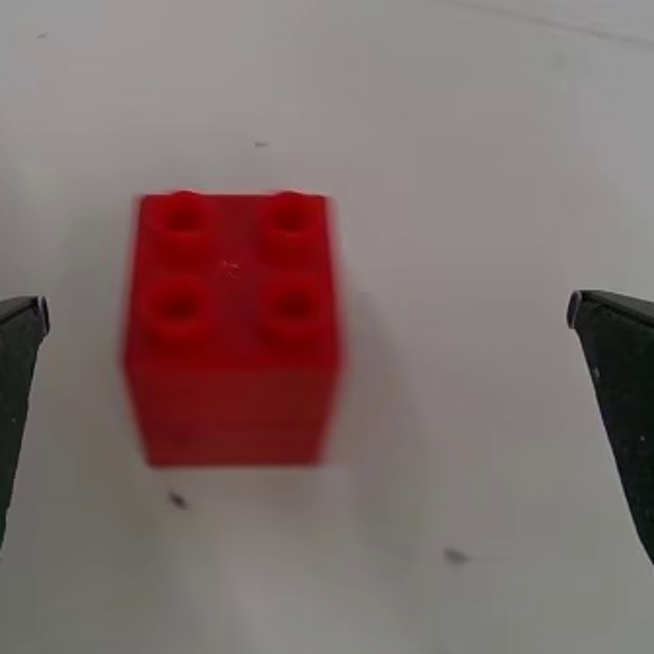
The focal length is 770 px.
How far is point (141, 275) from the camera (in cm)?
11.7
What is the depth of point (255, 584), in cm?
12.5
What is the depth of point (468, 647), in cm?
11.5
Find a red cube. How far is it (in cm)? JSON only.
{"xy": [236, 324], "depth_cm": 11.3}
